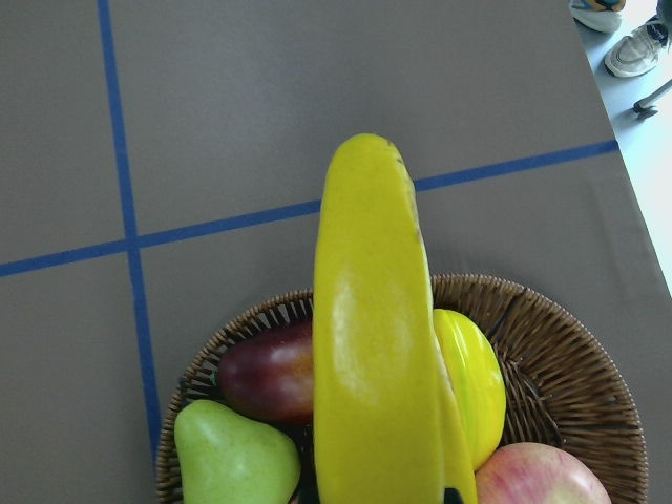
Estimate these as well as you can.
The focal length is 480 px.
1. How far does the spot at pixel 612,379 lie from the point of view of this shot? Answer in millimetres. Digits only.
325
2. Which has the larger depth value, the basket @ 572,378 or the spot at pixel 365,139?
basket @ 572,378
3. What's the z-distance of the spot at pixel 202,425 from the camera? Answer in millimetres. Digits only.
305
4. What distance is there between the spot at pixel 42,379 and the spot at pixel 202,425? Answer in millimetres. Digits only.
158
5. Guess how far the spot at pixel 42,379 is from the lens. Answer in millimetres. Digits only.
373
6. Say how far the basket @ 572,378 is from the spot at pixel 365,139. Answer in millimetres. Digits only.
254
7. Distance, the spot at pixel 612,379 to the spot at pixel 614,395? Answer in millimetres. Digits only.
10
